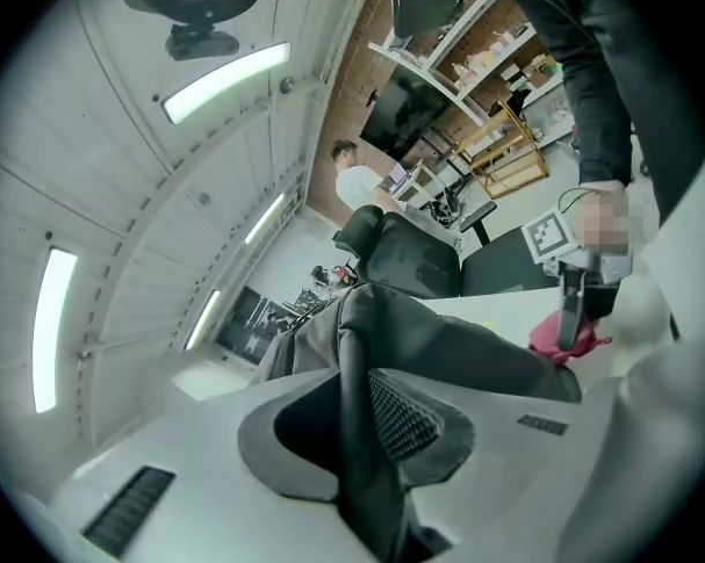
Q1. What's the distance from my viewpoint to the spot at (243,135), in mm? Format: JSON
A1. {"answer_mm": 1683}

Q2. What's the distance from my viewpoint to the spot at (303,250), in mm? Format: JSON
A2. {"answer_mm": 4737}

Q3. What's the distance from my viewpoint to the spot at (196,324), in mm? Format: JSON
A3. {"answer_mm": 2417}

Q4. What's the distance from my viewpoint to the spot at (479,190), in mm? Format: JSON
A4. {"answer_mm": 1927}

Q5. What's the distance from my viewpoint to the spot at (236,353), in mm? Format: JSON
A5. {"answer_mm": 4081}

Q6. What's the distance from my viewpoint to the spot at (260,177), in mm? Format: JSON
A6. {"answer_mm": 2797}

